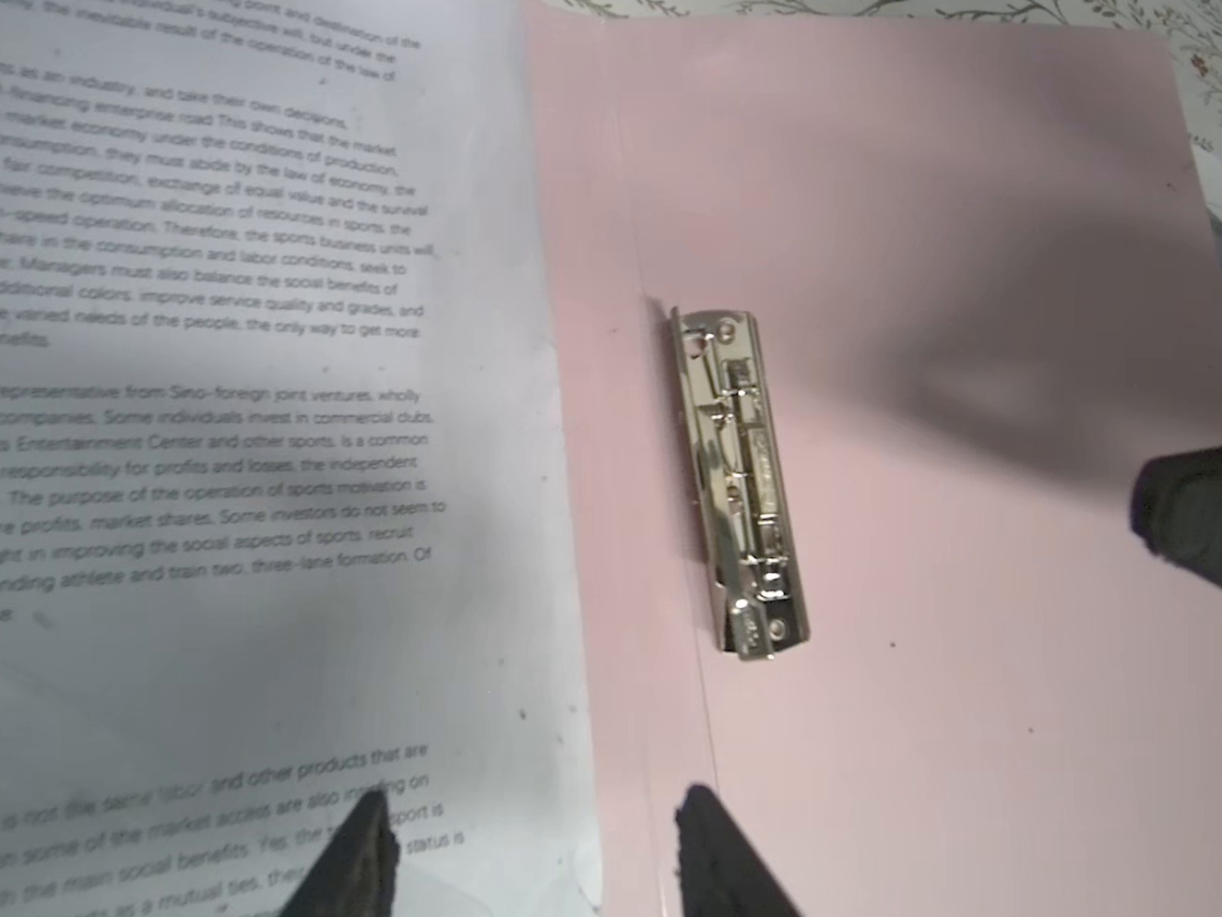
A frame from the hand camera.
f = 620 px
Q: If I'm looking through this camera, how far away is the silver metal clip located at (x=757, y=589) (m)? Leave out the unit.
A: 0.180
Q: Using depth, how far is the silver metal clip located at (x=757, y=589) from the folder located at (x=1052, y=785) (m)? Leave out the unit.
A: 0.121
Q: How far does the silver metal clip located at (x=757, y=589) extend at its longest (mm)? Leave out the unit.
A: 99
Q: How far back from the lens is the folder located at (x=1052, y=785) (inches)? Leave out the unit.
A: 7.9
